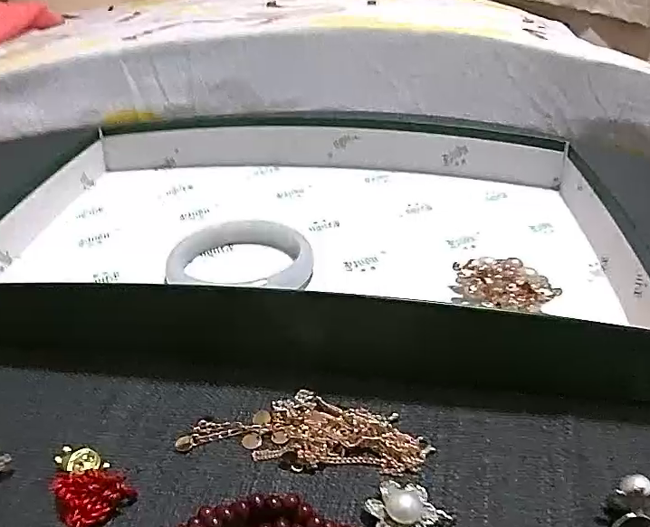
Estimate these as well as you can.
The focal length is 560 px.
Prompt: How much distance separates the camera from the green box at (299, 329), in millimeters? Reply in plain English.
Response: The distance from the camera to the green box at (299, 329) is 191mm.

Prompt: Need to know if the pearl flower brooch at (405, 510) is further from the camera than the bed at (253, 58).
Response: No

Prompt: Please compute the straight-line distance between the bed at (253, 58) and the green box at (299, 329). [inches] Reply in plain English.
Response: Straight-line distance, the bed at (253, 58) to the green box at (299, 329): 19.0in.

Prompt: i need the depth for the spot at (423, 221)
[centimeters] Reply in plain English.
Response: The spot at (423, 221) lies at roughly 30.9cm from the camera.

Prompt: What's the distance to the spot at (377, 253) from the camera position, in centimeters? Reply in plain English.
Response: The spot at (377, 253) sits 27.7cm from the camera.

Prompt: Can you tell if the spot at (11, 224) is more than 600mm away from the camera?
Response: No

